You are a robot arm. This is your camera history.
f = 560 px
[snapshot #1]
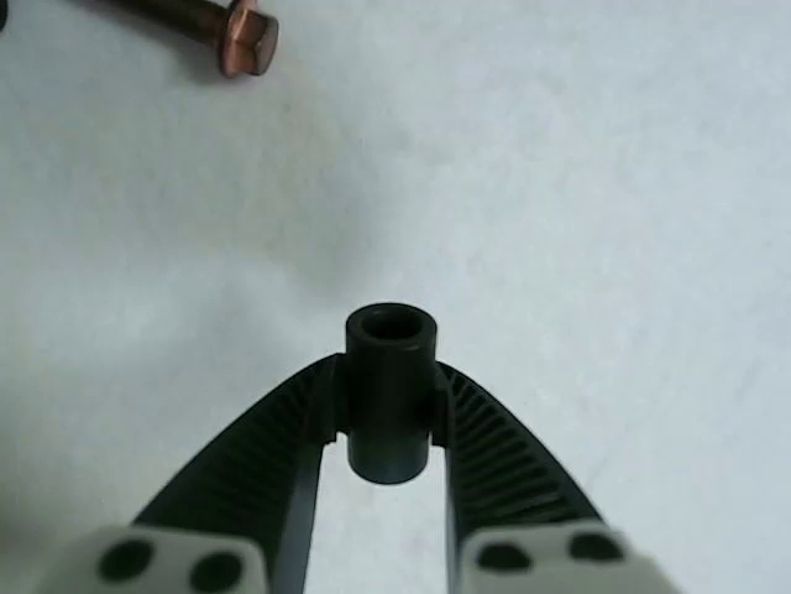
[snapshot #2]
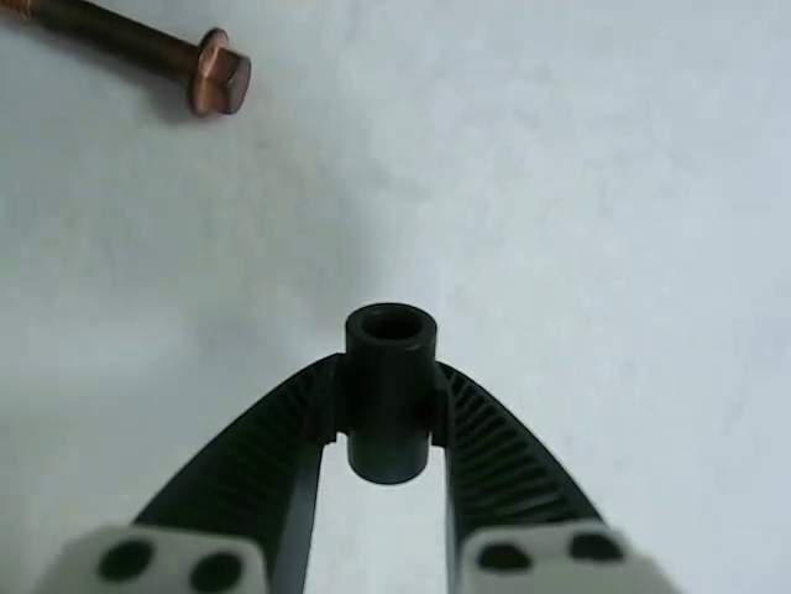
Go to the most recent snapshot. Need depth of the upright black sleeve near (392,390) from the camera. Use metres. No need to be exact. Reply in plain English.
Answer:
Somewhere near 0.11 meters.
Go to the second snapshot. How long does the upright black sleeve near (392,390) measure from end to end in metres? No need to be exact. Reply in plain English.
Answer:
0.04 meters, roughly.
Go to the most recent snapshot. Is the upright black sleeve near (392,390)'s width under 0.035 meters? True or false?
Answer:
True
